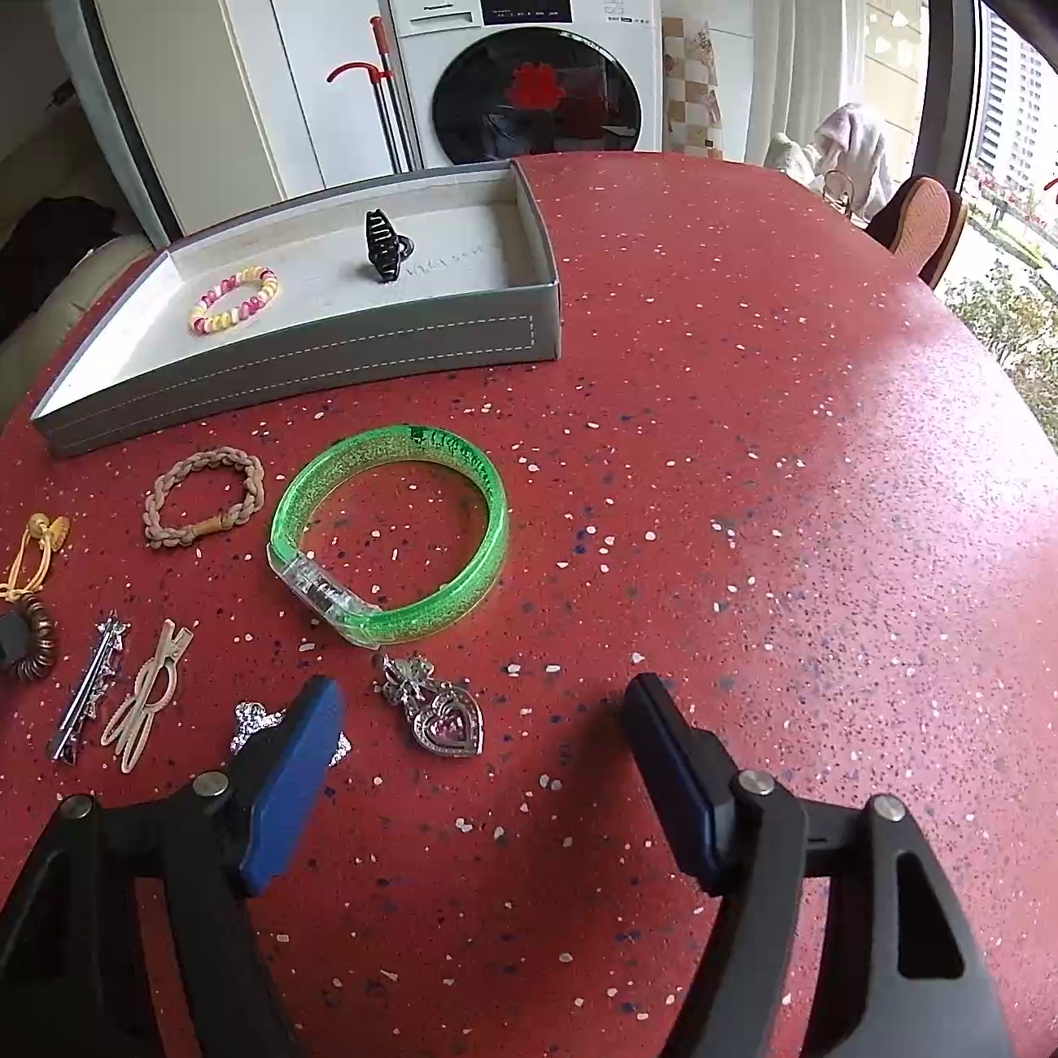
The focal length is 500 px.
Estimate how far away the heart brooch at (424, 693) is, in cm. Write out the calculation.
Real size ~ 3.2 cm
Edge pixels: (398, 659), (473, 755)
Size in pixels = sqrt((473 - 398)**2 + (755 - 659)**2) = 122 px
Distance = focal length * real size / size in pixels = 500 * 3.2 / 122 = 13.1 cm
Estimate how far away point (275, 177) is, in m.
0.728
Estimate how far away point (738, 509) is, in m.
0.148
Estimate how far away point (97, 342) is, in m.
0.239
